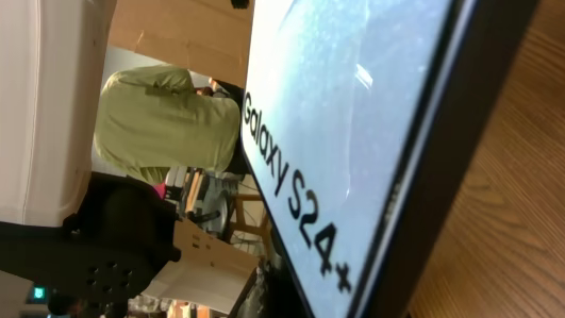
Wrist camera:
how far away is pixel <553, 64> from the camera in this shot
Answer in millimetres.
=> About 364 millimetres.
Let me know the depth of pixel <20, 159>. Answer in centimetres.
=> About 22.6 centimetres.
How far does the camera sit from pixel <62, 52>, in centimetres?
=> About 20.2 centimetres.
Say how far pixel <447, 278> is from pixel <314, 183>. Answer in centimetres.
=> About 44.3 centimetres.
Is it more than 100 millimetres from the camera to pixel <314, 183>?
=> No.
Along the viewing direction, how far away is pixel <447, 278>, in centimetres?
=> About 42.3 centimetres.
